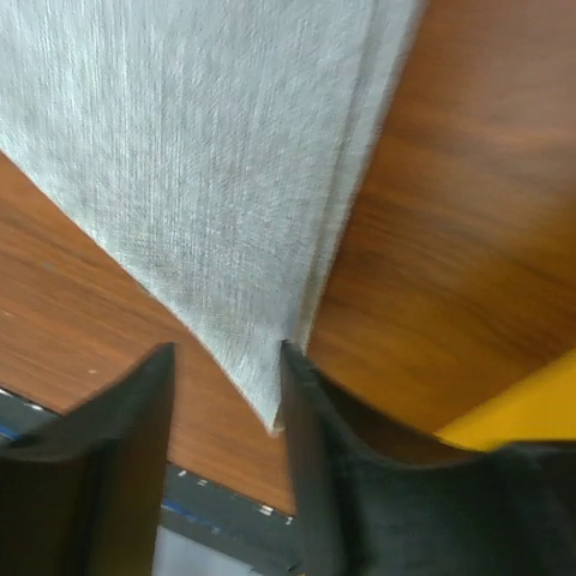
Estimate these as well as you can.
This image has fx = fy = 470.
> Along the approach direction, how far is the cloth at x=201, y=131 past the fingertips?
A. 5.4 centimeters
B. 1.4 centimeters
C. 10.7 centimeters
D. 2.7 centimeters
D. 2.7 centimeters
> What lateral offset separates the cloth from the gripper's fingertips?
left 0.6 centimeters
